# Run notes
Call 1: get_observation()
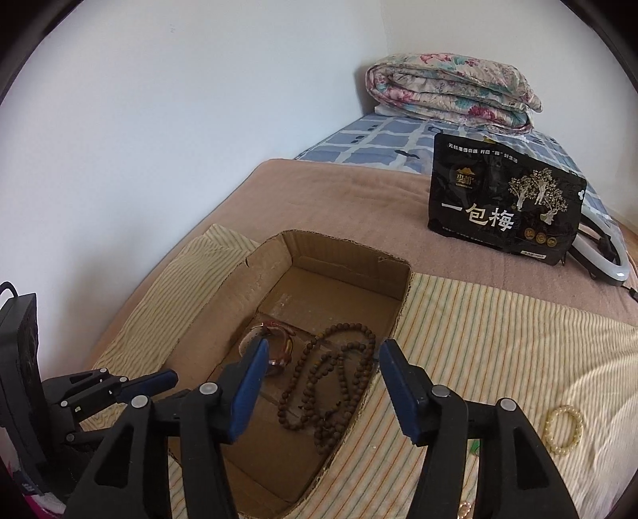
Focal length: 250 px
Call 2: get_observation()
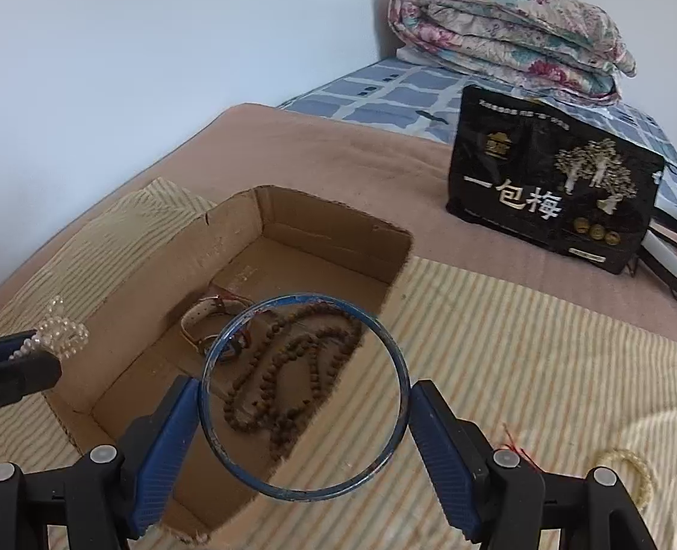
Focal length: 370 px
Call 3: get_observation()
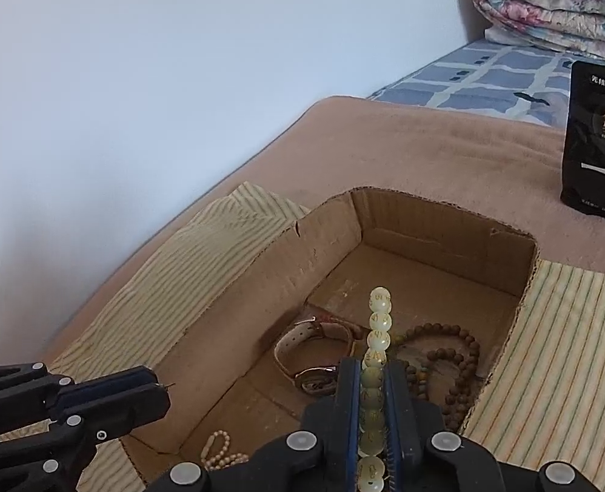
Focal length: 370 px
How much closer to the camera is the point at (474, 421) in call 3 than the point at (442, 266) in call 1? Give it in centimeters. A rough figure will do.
10
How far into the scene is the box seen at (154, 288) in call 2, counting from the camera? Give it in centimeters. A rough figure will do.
27
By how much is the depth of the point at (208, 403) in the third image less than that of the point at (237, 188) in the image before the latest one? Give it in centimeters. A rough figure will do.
20
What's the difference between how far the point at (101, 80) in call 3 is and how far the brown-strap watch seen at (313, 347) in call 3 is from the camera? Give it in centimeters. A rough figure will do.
11
